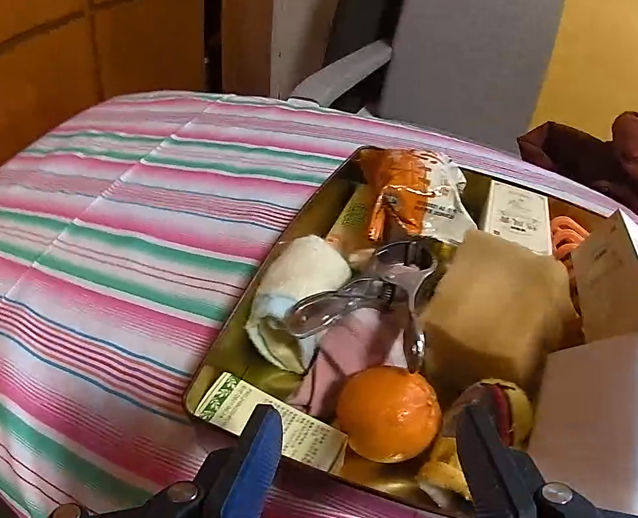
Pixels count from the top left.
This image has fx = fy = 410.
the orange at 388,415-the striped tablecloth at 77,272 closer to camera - The orange
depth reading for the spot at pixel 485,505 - 7.4cm
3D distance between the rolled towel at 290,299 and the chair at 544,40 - 92.5cm
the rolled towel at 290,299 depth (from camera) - 20.8cm
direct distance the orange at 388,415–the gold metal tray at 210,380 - 8.6cm
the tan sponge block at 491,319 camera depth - 18.4cm
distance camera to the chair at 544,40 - 74.7cm
